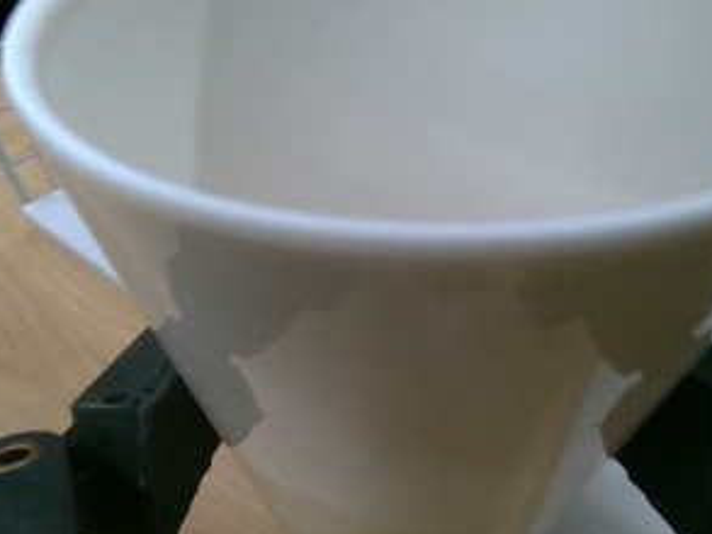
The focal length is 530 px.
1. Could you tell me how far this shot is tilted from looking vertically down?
47°
